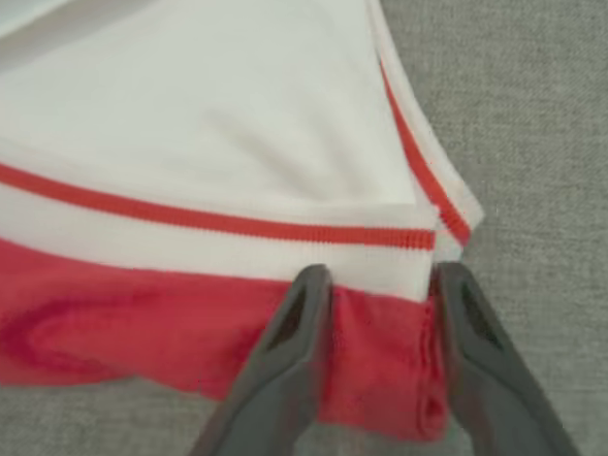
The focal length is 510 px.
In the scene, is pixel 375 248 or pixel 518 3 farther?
pixel 518 3

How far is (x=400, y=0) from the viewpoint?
13.1 centimetres

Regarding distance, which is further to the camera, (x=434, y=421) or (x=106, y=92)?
(x=106, y=92)

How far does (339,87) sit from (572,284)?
6.6cm

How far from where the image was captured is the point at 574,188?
11.1 cm

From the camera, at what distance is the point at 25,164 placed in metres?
0.110

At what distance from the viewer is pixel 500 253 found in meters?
0.108

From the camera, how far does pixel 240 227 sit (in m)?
0.103

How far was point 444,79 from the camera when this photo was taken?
0.402 ft

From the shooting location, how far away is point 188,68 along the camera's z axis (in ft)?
0.378

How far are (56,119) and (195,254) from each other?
0.142 feet

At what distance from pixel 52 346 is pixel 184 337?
2.6 centimetres

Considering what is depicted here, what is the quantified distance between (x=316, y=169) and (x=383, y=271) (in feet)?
0.082

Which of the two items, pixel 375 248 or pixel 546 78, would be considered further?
pixel 546 78

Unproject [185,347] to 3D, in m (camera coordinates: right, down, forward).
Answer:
(-0.021, 0.022, 0.096)

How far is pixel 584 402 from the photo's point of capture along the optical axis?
0.097 meters

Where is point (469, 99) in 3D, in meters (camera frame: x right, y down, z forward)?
(0.040, -0.031, 0.120)

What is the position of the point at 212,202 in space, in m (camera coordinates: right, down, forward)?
(-0.018, -0.005, 0.105)

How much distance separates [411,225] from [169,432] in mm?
62

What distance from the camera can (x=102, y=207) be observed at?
10.7 cm
